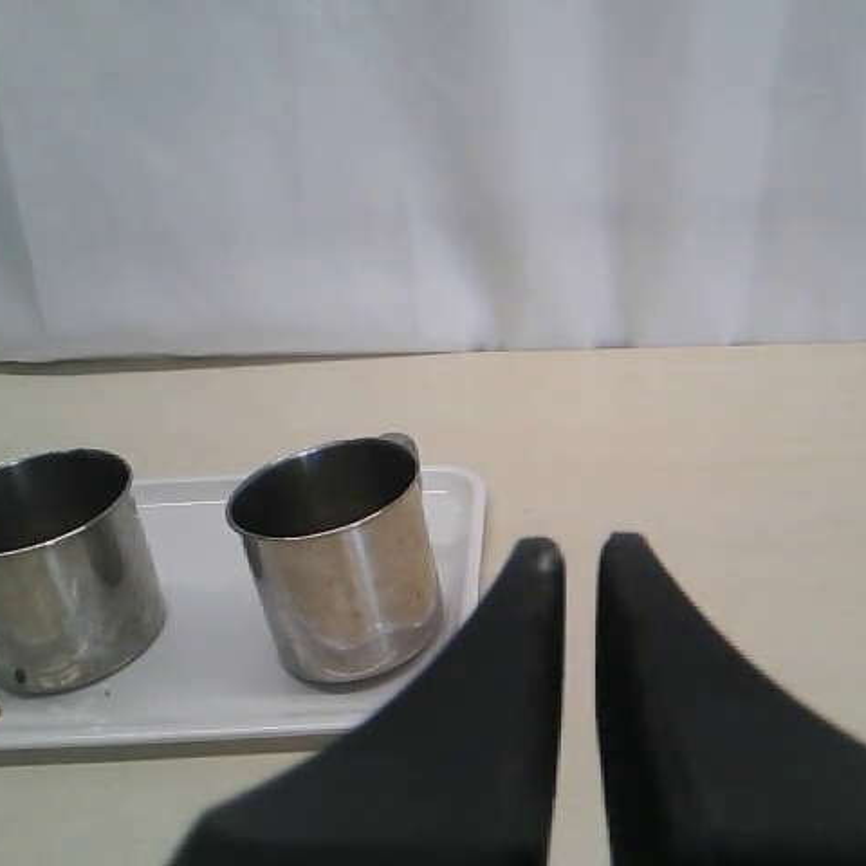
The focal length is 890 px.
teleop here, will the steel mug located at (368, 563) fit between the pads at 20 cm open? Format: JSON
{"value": true}

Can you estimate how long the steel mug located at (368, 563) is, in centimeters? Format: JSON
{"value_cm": 10.6}

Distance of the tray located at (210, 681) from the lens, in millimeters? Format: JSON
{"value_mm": 401}

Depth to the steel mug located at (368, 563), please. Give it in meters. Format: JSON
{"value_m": 0.364}

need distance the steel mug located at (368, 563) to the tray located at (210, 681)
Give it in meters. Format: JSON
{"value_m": 0.104}

